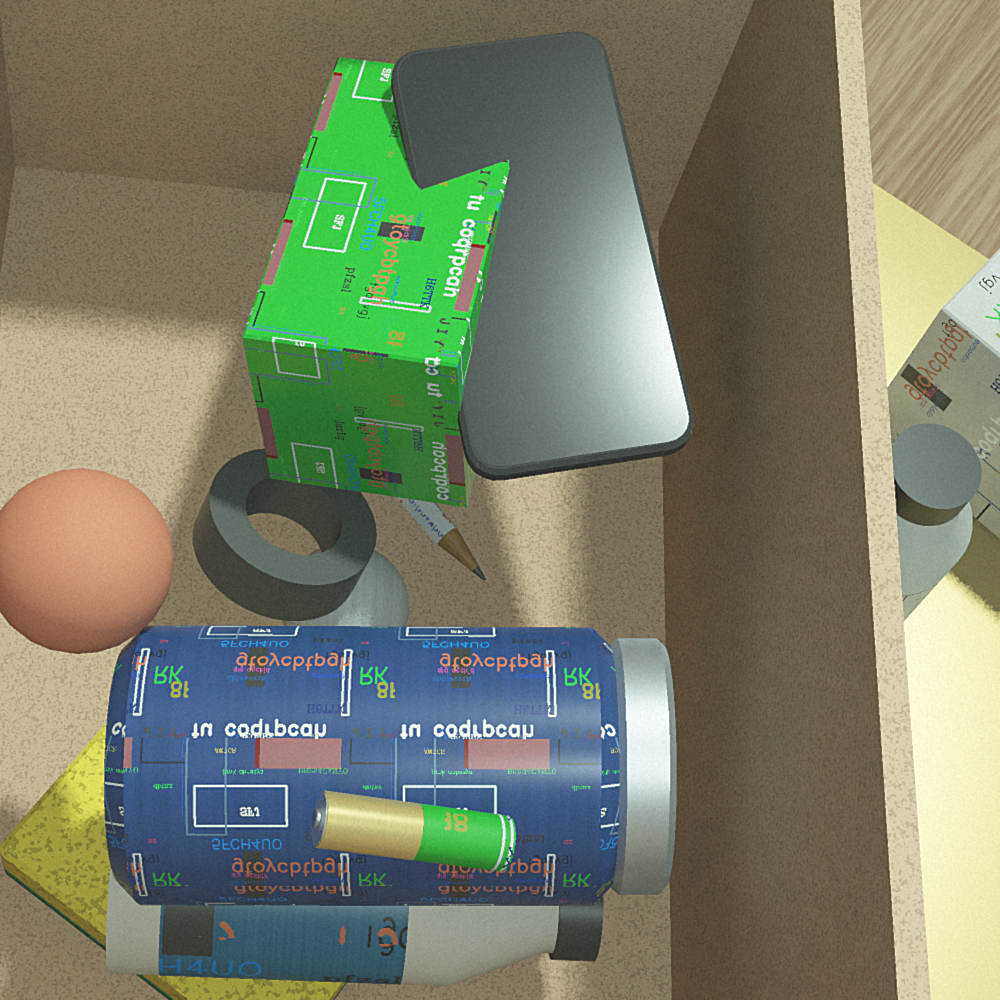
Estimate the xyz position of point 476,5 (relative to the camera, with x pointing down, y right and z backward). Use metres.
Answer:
(-0.163, -0.008, -0.678)

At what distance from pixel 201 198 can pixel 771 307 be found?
0.254 metres

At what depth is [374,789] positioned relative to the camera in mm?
531

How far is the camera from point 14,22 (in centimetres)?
69.0

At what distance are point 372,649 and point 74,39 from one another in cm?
26.9

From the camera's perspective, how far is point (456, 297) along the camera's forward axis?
604 mm

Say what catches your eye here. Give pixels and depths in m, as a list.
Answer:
- phone [554, 256]: 0.625 m

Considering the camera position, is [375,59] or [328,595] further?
[375,59]

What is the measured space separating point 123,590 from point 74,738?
15.5cm

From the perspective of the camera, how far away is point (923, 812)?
71.6 cm

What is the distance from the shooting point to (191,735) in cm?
53.2

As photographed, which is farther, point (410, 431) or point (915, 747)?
point (915, 747)

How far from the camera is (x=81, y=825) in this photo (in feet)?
2.100

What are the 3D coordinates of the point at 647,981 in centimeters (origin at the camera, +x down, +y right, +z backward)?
(15.7, 4.8, -67.2)

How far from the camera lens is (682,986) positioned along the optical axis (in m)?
0.658

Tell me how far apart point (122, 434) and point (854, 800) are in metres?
0.329

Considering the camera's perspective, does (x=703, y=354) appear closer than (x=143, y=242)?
Yes

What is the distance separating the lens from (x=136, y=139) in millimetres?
749
